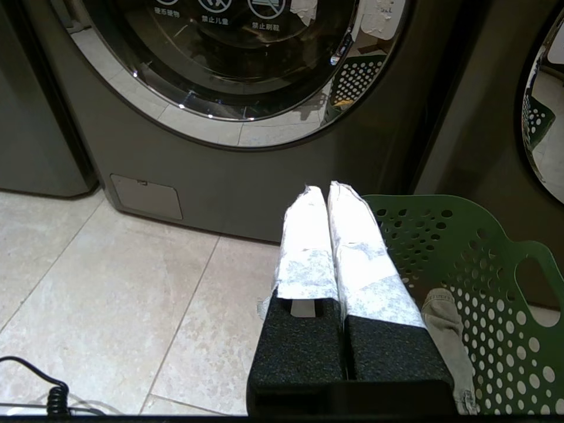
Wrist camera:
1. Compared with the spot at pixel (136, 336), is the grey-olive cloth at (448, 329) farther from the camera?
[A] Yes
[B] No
[B] No
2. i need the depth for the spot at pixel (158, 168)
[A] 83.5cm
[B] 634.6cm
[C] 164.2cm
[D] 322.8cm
[A] 83.5cm
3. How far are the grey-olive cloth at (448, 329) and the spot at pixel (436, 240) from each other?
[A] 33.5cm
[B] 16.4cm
[B] 16.4cm
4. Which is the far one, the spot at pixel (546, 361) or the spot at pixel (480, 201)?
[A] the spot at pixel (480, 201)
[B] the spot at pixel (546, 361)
[A] the spot at pixel (480, 201)
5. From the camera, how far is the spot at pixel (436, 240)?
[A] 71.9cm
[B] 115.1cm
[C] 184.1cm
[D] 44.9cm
[A] 71.9cm
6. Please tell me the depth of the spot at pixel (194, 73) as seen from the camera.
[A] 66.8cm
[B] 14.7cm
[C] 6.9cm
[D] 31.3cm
[A] 66.8cm
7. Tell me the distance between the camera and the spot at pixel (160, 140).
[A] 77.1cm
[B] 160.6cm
[A] 77.1cm
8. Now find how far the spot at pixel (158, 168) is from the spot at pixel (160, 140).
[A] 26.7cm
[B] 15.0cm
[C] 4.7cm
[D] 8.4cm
[D] 8.4cm
